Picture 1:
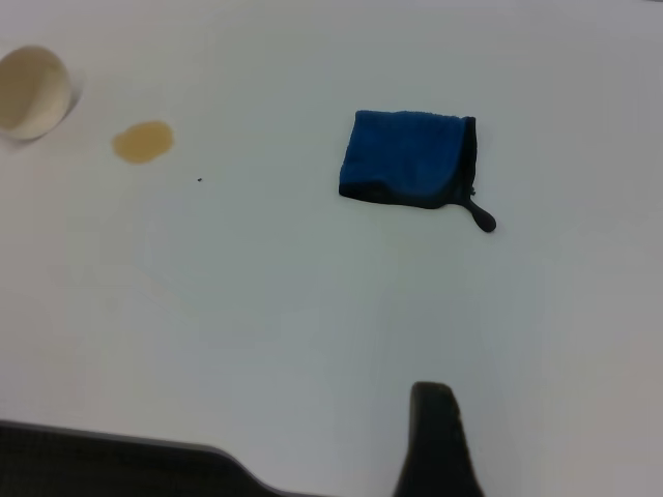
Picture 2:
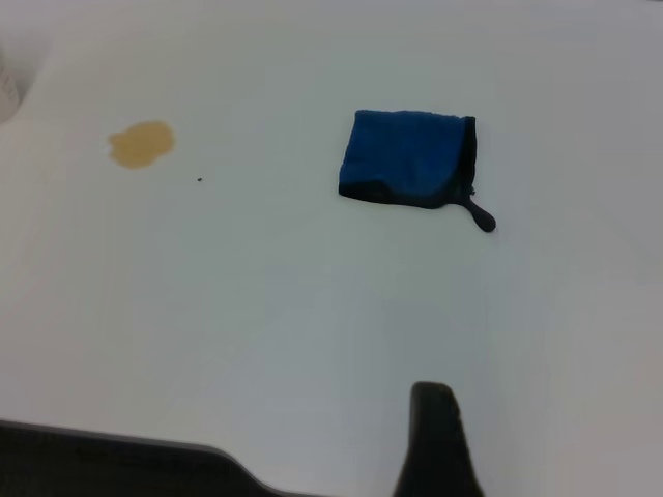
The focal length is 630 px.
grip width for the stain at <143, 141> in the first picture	5.8 cm
